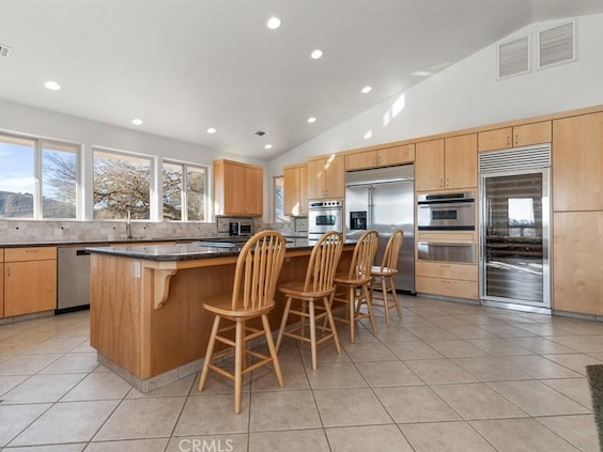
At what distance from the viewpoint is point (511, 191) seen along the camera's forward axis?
4.12 meters

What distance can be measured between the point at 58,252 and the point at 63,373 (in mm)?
2085

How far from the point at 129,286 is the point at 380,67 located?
423 centimetres

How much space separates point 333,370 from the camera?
7.53ft

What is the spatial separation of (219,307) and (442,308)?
327 centimetres

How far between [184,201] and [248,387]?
4.53 m

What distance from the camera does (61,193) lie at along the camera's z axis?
13.9 feet

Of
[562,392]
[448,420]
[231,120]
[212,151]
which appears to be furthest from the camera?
[212,151]

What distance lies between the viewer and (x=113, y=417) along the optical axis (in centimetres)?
167

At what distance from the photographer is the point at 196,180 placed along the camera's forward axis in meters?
6.07

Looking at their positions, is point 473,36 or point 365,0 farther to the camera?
point 473,36

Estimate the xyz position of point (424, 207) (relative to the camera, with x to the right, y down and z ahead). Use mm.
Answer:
(1814, -269, 4710)

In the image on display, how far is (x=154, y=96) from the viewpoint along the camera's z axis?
4.09m

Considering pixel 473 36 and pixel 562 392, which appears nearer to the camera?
pixel 562 392

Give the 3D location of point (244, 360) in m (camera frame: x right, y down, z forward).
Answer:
(-0.40, 0.94, 2.15)

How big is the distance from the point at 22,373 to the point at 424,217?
4766 mm

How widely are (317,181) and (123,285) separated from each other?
4.30m

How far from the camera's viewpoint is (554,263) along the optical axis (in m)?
3.85

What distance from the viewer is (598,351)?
2758 mm

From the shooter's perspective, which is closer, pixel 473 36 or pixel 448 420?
pixel 448 420

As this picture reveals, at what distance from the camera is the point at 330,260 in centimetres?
256

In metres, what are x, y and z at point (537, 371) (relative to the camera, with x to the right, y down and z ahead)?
(1.70, 1.05, 2.34)

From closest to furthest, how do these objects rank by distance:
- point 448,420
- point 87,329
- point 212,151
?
point 448,420, point 87,329, point 212,151
